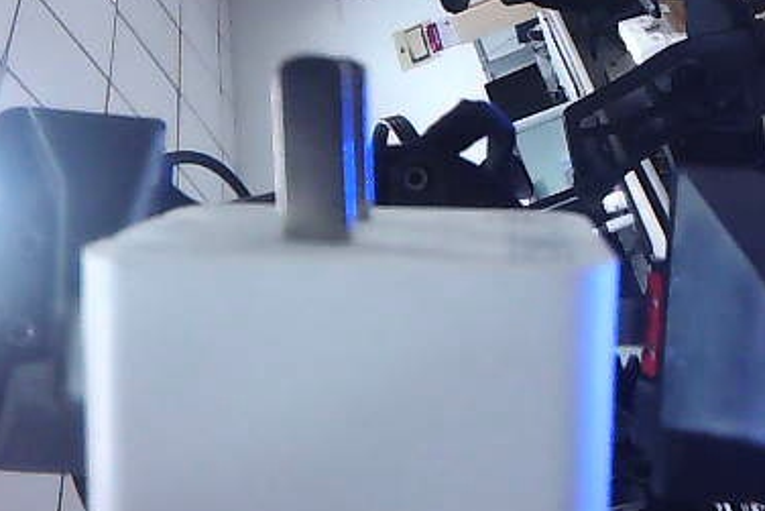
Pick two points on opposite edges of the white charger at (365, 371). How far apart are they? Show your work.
True size ≈ 4.7 cm
Edges: (84, 371), (611, 371)
Size in pixels = 611 - 84 = 527 px
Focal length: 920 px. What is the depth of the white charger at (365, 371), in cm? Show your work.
Distance = focal length * true size / size in pixels = 920 * 4.7 / 527 = 8.2 cm
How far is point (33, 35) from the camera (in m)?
3.641
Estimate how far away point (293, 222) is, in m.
0.088
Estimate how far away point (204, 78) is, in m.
5.271
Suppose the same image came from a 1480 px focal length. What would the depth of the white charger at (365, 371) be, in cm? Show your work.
Distance = focal length * true size / size in pixels = 1480 * 4.7 / 527 = 13.2 cm
